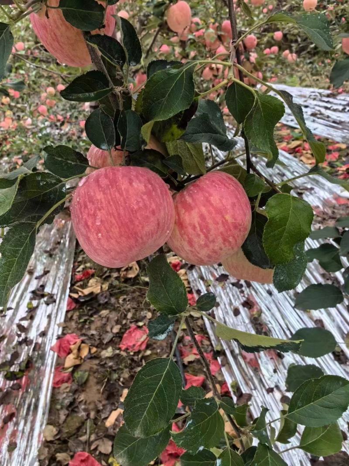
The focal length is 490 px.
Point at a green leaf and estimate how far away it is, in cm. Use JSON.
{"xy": [255, 340], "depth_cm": 41.9}
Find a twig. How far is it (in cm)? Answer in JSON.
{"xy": [211, 377], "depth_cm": 46.9}
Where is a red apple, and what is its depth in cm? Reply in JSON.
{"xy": [121, 215], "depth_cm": 40.5}
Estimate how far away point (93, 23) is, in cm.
38.9
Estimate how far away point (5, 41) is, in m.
0.41
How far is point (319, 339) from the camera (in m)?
0.70
